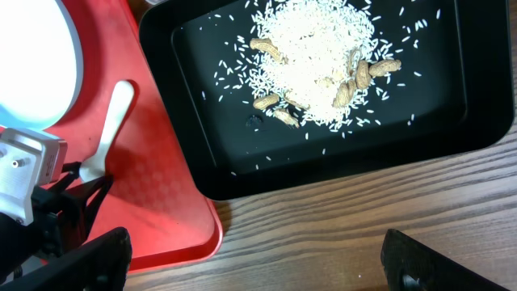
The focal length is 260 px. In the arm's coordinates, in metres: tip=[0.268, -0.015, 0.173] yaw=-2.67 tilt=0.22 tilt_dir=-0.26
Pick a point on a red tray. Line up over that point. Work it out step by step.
Red tray: pixel (155, 204)
Where the gripper would land: (286, 130)
Gap right in the image ≈ -0.159 m
Gap up in the image ≈ -0.103 m
Image right, in the arm's axes = (cos(yaw), sin(yaw)) = (cos(-2.67), sin(-2.67)) = (-0.891, -0.454)
Image up, in the arm's axes = (-sin(yaw), cos(yaw)) = (0.454, -0.891)
Move = gap right * image right + gap up * image up = -0.159 * (-0.891, -0.454) + (-0.103) * (0.454, -0.891) = (0.095, 0.164) m
New position = tip + move = (0.268, -0.015) + (0.095, 0.164) = (0.363, 0.149) m
Length of the move = sqrt(0.095^2 + 0.164^2) = 0.190 m
Lined up before moving (within 0.02 m)? 0.190 >= 0.02, so no
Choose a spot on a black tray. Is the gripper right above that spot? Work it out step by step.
Black tray: pixel (458, 99)
Where the gripper would land: (286, 130)
Gap right in the image ≈ 0.151 m
Gap up in the image ≈ 0.034 m
Image right, in the arm's axes = (cos(yaw), sin(yaw)) = (cos(-2.67), sin(-2.67)) = (-0.891, -0.454)
Image up, in the arm's axes = (-sin(yaw), cos(yaw)) = (0.454, -0.891)
Move = gap right * image right + gap up * image up = 0.151 * (-0.891, -0.454) + 0.034 * (0.454, -0.891) = (-0.119, -0.099) m
New position = tip + move = (0.268, -0.015) + (-0.119, -0.099) = (0.149, -0.114) m
Length of the move = sqrt((-0.119)^2 + (-0.099)^2) = 0.155 m
Lined up (within 0.02 m)? 0.155 >= 0.02, so no
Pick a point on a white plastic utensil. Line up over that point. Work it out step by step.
White plastic utensil: pixel (92, 170)
Where the gripper would land: (286, 130)
Gap right in the image ≈ -0.235 m
Gap up in the image ≈ -0.060 m
Image right, in the arm's axes = (cos(yaw), sin(yaw)) = (cos(-2.67), sin(-2.67)) = (-0.891, -0.454)
Image up, in the arm's axes = (-sin(yaw), cos(yaw)) = (0.454, -0.891)
Move = gap right * image right + gap up * image up = -0.235 * (-0.891, -0.454) + (-0.060) * (0.454, -0.891) = (0.182, 0.160) m
New position = tip + move = (0.268, -0.015) + (0.182, 0.160) = (0.450, 0.145) m
Length of the move = sqrt(0.182^2 + 0.160^2) = 0.242 m
Lined up before moving (within 0.02 m)? 0.242 >= 0.02, so no
